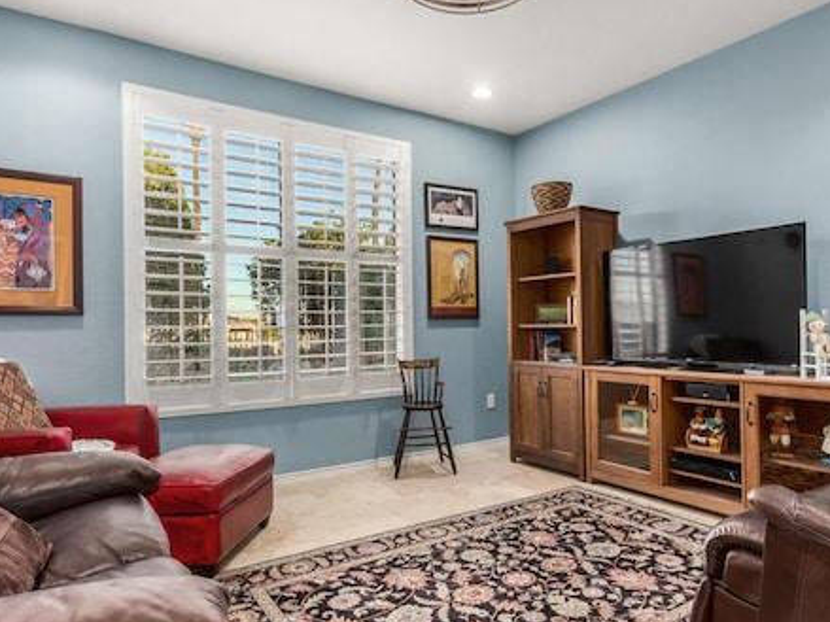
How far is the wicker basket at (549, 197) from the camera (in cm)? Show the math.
Edge pixels: (530, 193), (572, 193)
Physical size ≈ 32.4 cm
Size in the image = 572 - 530 = 42 px
Focal length ≈ 560 px
Depth = focal length · physical size / size in the image = 560 · 32.4 / 42 = 432.0 cm
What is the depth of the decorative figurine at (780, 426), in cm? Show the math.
Edge pixels: (782, 404), (776, 447)
Physical size ≈ 24.2 cm
Size in the image = √((782 - 776)² + (447 - 404)²) = 43 px
Depth = focal length · physical size / size in the image = 560 · 24.2 / 43 = 315.2 cm
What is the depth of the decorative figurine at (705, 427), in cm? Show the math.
Edge pixels: (704, 406), (704, 451)
Physical size ≈ 27.2 cm
Size in the image = 451 - 406 = 45 px
Depth = focal length · physical size / size in the image = 560 · 27.2 / 45 = 338.5 cm
